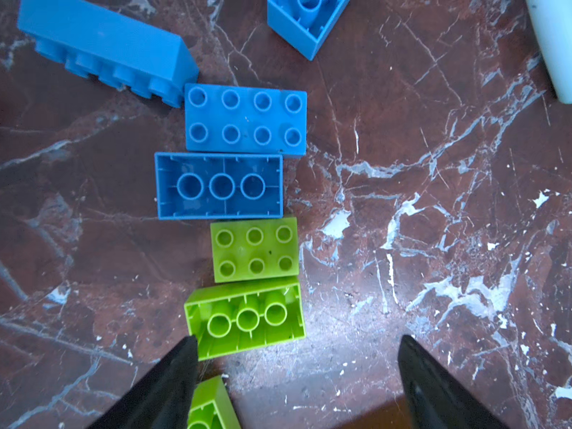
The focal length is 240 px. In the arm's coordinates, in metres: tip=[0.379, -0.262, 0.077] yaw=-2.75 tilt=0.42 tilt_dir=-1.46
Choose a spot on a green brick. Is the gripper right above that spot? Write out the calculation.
Green brick: at (242, 316)
Spot straight below the gripper: (285, 301)
Error right in the picture ≈ -0.024 m
Error up in the picture ≈ -0.008 m
Picture right, in the arm's axes = (cos(yaw), sin(yaw)) = (cos(-2.75), sin(-2.75)) = (-0.924, -0.382)
Picture up, in the arm's axes = (-sin(yaw), cos(yaw)) = (0.382, -0.924)
Move = error right × picture right + error up × picture up = -0.024 × (-0.924, -0.382) + (-0.008) × (0.382, -0.924) = (0.019, 0.017) m
New position = tip + move = (0.379, -0.262) + (0.019, 0.017) = (0.398, -0.245) m
Distance to move = √(0.019² + 0.017²) = 0.025 m
Lined up (within 0.02 m)? 0.025 ≥ 0.02, so no
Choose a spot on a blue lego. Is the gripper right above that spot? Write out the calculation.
Blue lego: at (238, 119)
Spot straight below the gripper: (285, 301)
Error right in the picture ≈ -0.025 m
Error up in the picture ≈ 0.095 m
Picture right, in the arm's axes = (cos(yaw), sin(yaw)) = (cos(-2.75), sin(-2.75)) = (-0.924, -0.382)
Picture up, in the arm's axes = (-sin(yaw), cos(yaw)) = (0.382, -0.924)
Move = error right × picture right + error up × picture up = -0.025 × (-0.924, -0.382) + 0.095 × (0.382, -0.924) = (0.059, -0.078) m
New position = tip + move = (0.379, -0.262) + (0.059, -0.078) = (0.438, -0.340) m
Distance to move = √(0.059² + (-0.078)²) = 0.098 m
Lined up (within 0.02 m)? 0.098 ≥ 0.02, so no
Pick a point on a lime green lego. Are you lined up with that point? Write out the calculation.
Lime green lego: at (211, 412)
Spot straight below the gripper: (285, 301)
Error right in the picture ≈ -0.044 m
Error up in the picture ≈ -0.065 m
Picture right, in the arm's axes = (cos(yaw), sin(yaw)) = (cos(-2.75), sin(-2.75)) = (-0.924, -0.382)
Picture up, in the arm's axes = (-sin(yaw), cos(yaw)) = (0.382, -0.924)
Move = error right × picture right + error up × picture up = -0.044 × (-0.924, -0.382) + (-0.065) × (0.382, -0.924) = (0.016, 0.077) m
New position = tip + move = (0.379, -0.262) + (0.016, 0.077) = (0.395, -0.185) m
Distance to move = √(0.016² + 0.077²) = 0.079 m
Lined up (within 0.02 m)? 0.079 ≥ 0.02, so no
